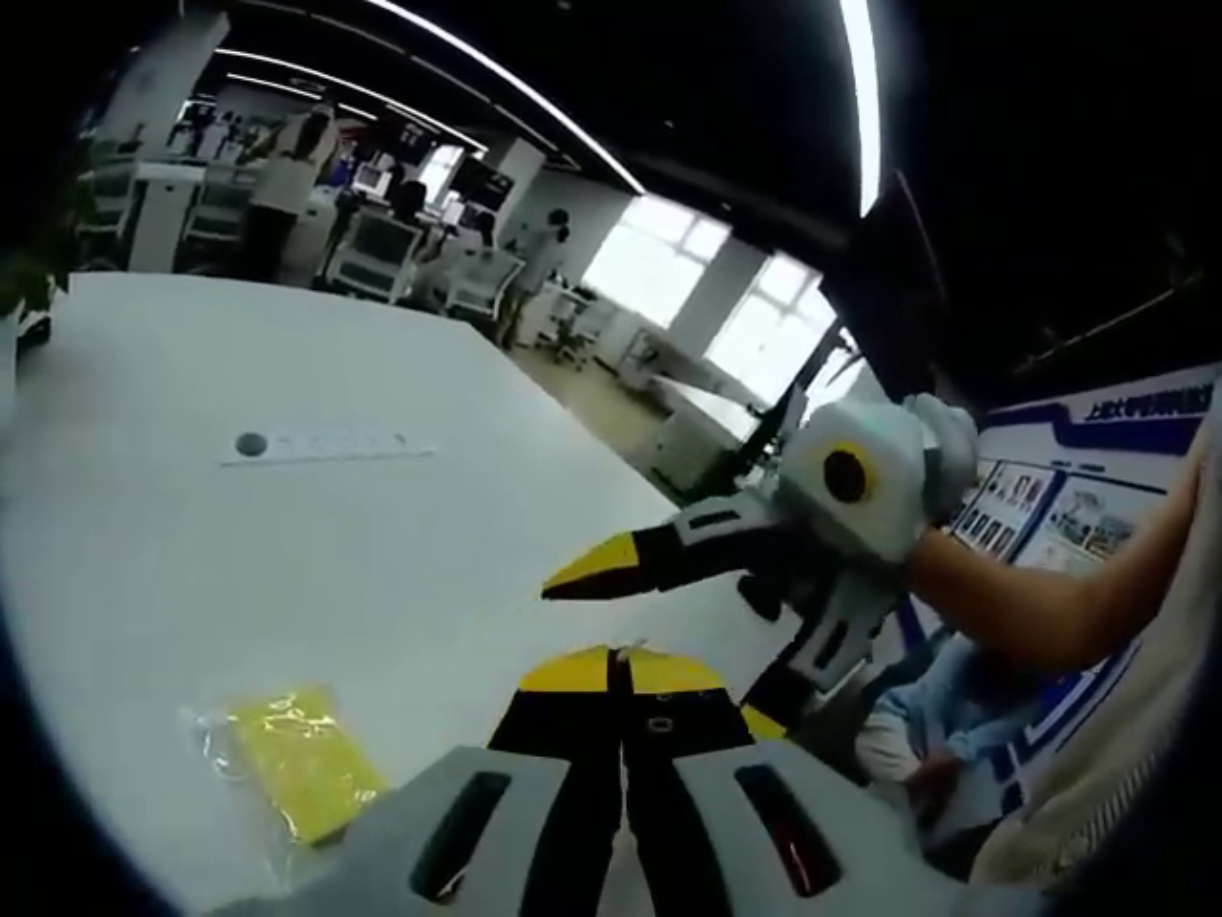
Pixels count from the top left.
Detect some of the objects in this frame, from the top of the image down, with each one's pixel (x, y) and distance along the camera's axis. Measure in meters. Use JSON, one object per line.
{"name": "computer monitor", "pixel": [415, 142], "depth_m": 2.118}
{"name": "computer monitor", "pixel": [474, 180], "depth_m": 2.677}
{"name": "computer monitor", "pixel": [369, 180], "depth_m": 2.110}
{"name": "office chair", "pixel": [375, 260], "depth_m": 1.892}
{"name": "office chair", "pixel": [478, 281], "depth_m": 2.693}
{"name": "office chair", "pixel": [573, 335], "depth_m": 4.610}
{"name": "white desk", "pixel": [695, 436], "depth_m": 2.991}
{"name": "white calibration strip", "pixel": [338, 451], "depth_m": 0.393}

